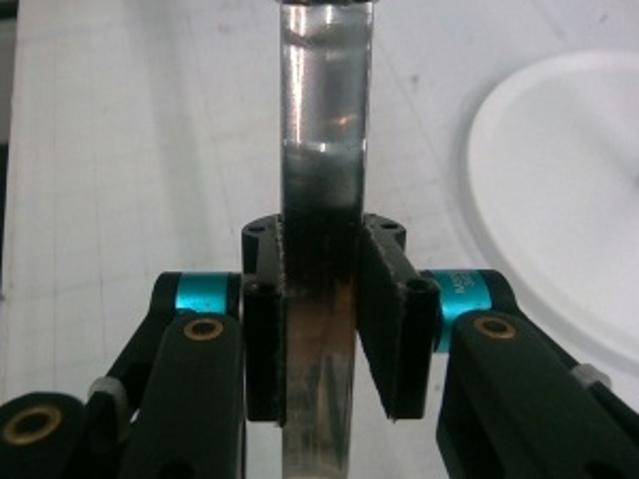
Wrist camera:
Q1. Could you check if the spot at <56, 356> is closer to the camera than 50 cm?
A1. yes

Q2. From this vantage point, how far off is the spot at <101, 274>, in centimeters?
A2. Somewhere near 22.8 cm.

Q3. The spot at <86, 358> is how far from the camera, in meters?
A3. The spot at <86, 358> sits about 0.208 m away.

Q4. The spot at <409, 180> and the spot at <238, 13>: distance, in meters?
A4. Just about 0.181 m.

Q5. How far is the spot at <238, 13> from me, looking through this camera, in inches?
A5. 13.0 in, roughly.

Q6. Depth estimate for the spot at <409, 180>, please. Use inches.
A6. I'd say 10.6 in.

